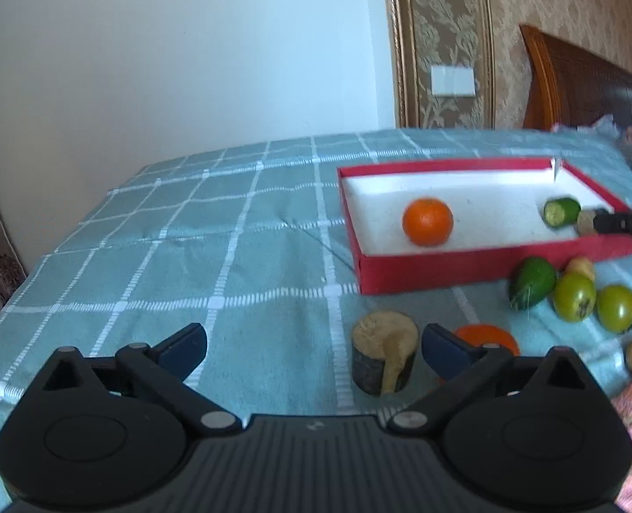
The camera sees pixel (561,175) at a depth of 34 cm.
Weighing pixel (85,177) against pixel (197,196) for camera distance, the nearer is pixel (197,196).
Pixel (134,496) appears at a camera distance of 4 cm.
Of pixel (582,153) and pixel (161,116), the one in front from the camera's view is pixel (582,153).
The 3D distance between pixel (561,175) and pixel (197,196) comes to 50 cm.
